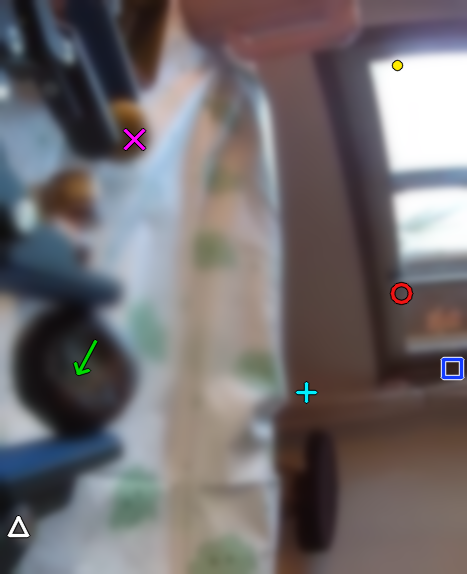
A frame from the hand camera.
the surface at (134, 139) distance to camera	16 cm
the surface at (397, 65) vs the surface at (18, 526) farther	The surface at (397, 65)
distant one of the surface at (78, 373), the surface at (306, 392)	The surface at (306, 392)
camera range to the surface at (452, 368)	216 cm
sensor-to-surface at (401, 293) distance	194 cm
